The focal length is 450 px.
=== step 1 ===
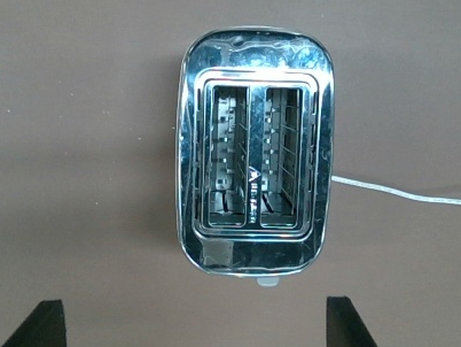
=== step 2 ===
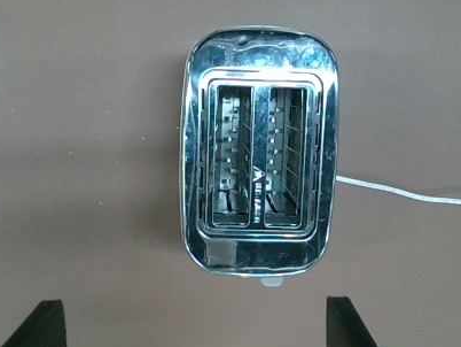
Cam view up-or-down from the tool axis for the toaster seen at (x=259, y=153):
Up
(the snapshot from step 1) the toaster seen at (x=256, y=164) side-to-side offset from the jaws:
Right by 1.7 inches
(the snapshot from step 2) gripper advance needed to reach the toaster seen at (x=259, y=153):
11.0 inches
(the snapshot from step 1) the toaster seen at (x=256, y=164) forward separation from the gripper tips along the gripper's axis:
11.0 inches
